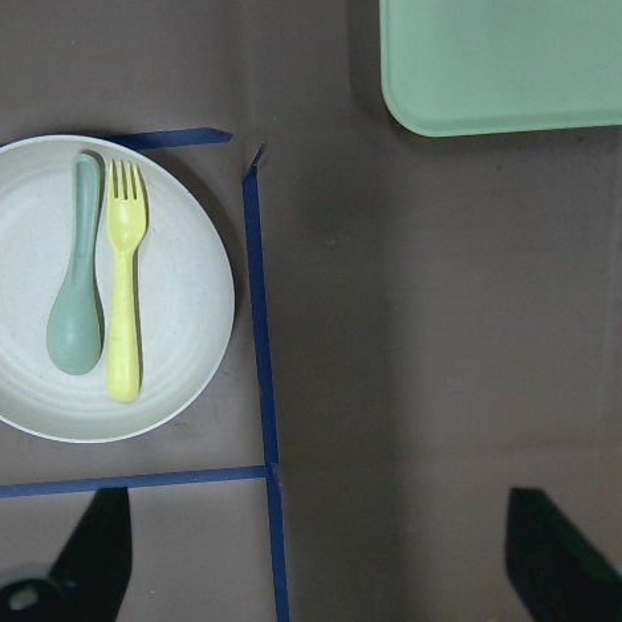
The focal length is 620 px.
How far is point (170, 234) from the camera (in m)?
0.412
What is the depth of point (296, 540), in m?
0.479
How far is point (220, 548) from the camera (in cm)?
48.1
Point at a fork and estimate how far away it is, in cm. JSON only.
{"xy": [125, 183], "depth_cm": 39.3}
